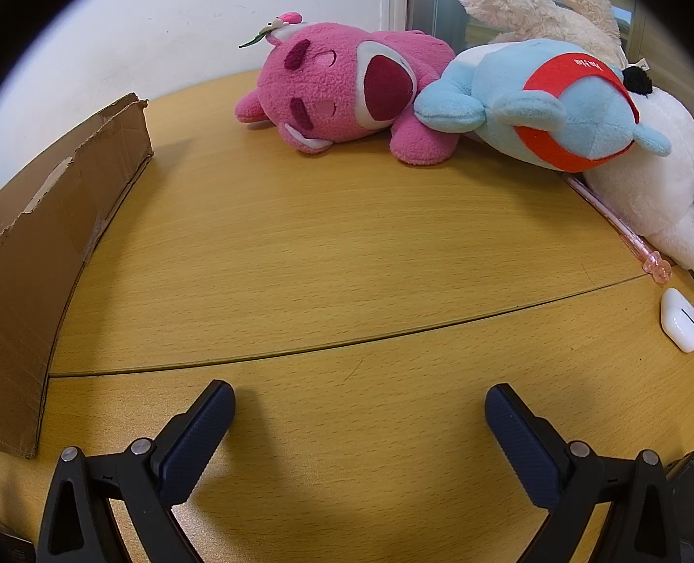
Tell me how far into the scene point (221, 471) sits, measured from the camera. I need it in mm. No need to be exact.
90 millimeters
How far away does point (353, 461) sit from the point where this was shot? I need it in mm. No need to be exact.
93 millimeters
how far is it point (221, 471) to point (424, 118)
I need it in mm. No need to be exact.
230 millimeters
